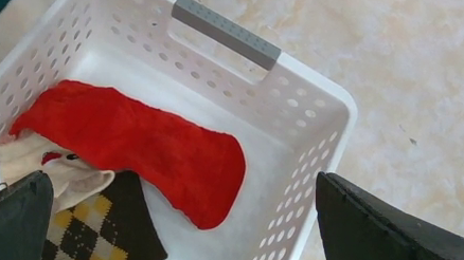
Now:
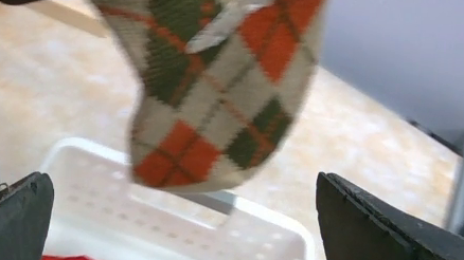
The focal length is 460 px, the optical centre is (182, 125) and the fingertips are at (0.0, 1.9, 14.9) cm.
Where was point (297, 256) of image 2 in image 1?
[337, 129]
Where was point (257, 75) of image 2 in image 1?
out of view
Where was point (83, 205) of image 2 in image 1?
[122, 38]
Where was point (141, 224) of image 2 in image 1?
[180, 68]
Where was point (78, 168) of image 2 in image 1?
out of view
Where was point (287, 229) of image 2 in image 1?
[334, 98]
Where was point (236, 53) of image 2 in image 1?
out of view
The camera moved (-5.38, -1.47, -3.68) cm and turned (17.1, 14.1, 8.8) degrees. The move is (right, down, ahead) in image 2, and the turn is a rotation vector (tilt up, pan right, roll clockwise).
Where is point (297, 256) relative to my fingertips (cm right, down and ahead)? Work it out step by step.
Match in image 1: (337, 129)
Lens distortion: small
Without the rotation = (337, 129) rotated by (-17.1, -14.1, -8.8) degrees = (231, 252)
Parallax in x = 231 - 297 = -66 px
Pixels from centre = 231 - 182 = 49 px
Depth = (focal length × move right - pixels from centre × move ahead) / parallax = (460 × (-5.38) - 49 × (-3.68)) / (-66) = (-2474.8 - (-180.32)) / (-66) = -2294.48 / (-66) = 34.8 cm
Right of the camera = (x - centre x) × depth / focal length = (297 - 182) × 34.8 / 460 = 8.7 cm
Down from the camera = (y - centre y) × depth / focal length = (256 - 125) × 34.8 / 460 = 9.9 cm
Offset = (right, down, depth) - fingertips = (8.7, 9.9, 34.8) - (0.0, 1.9, 14.9) = (8.7, 8.0, 19.9) cm
Would closing now pinch that exact spot? no
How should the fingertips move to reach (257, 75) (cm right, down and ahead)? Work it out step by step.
Match in image 1: out of view, so can't triangulate
Depth by eye ≈ 14.8 cm
Right of the camera = (x - centre x) × depth / focal length = (257 - 182) × 14.8 / 460 = 2.4 cm
Down from the camera = (y - centre y) × depth / focal length = (75 - 125) × 14.8 / 460 = -1.6 cm
Offset = (right, down, depth) - fingertips = (2.4, -1.6, 14.8) - (0.0, 1.9, 14.9) = (2.4, -3.5, -0.1) cm
Would closing now pinch that exact spot? no
